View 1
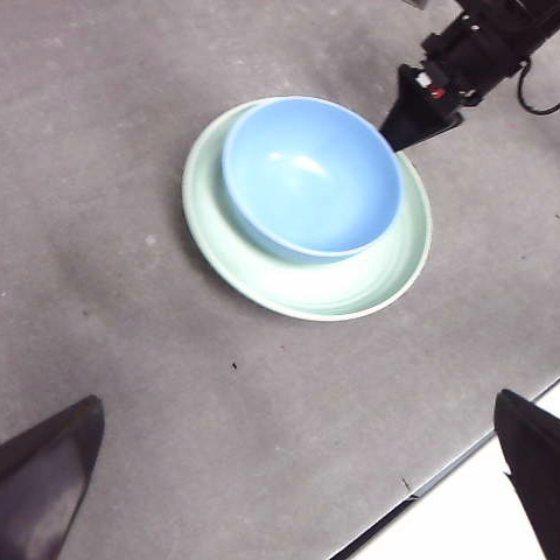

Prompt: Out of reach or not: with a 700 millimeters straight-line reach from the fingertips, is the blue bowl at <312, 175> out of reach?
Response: no

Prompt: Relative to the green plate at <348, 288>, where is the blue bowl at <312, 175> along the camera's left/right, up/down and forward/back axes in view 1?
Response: left 30 millimeters, then up 103 millimeters, then forward 33 millimeters

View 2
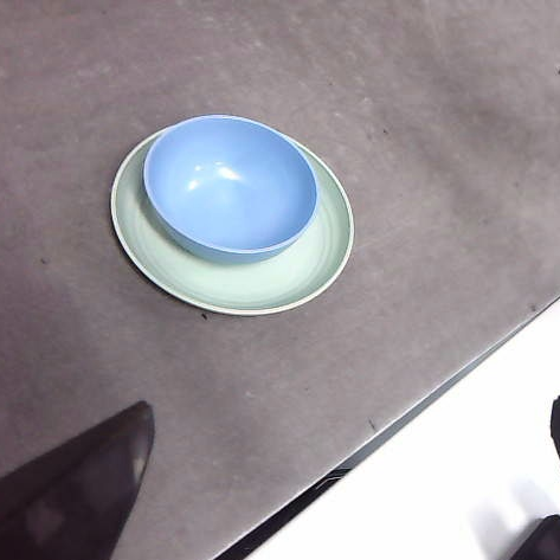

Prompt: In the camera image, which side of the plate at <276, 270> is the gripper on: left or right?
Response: right

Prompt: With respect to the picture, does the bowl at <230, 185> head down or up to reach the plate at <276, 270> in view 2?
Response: down

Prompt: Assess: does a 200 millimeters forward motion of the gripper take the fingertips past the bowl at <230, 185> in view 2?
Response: no

